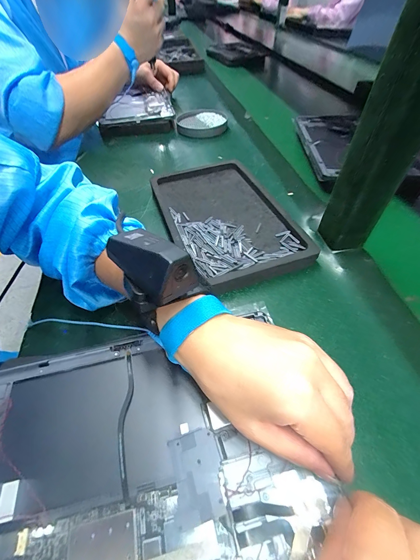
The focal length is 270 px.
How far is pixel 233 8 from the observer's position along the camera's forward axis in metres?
2.09

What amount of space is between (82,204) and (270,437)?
233 mm

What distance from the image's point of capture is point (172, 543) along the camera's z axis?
0.495 ft

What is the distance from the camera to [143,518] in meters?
0.16

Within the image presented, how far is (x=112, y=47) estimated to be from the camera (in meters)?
0.51

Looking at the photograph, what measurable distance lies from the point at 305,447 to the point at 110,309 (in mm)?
221

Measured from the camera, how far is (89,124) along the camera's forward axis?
0.59m

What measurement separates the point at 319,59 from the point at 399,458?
1.46 metres

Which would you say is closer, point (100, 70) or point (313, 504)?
point (313, 504)

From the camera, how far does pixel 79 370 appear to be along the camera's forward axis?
22.2cm

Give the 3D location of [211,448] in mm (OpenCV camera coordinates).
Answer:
(1, 112, 177)

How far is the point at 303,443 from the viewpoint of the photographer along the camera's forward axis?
0.525 ft

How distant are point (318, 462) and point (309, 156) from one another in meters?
0.47

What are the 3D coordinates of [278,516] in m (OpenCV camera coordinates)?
(0.041, 0.141, 0.158)

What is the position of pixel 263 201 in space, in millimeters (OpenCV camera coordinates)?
(78, -114, 385)

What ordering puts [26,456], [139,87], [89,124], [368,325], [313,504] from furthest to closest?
[139,87] > [89,124] > [368,325] > [26,456] > [313,504]

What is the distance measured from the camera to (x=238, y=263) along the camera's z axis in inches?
11.92

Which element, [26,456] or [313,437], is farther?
[26,456]

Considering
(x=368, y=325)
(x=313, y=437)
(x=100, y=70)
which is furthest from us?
(x=100, y=70)

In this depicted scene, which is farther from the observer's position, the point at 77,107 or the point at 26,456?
the point at 77,107

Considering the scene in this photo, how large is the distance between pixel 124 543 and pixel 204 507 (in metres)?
0.05

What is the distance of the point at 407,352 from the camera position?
24.2 centimetres

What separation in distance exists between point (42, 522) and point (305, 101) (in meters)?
1.12
